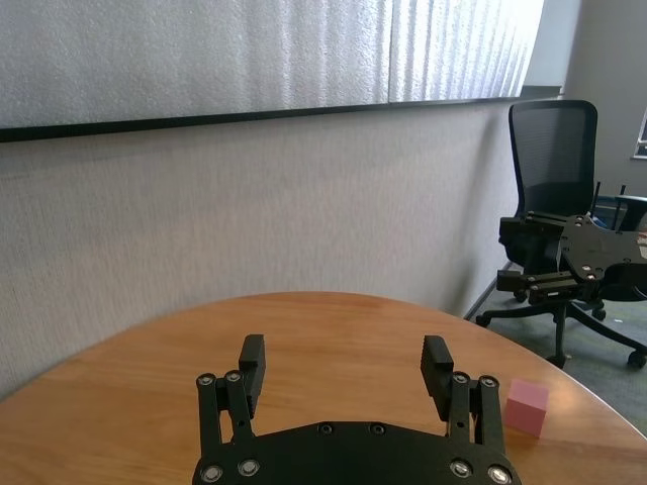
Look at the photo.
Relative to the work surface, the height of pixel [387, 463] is 7.6 inches.
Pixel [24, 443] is 0.0 inches above the work surface.
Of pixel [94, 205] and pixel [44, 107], pixel [44, 107] is higher.
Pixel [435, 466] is 7.6 inches above the work surface.
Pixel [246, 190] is 5.2 inches above the work surface.
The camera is 10.9 inches above the work surface.
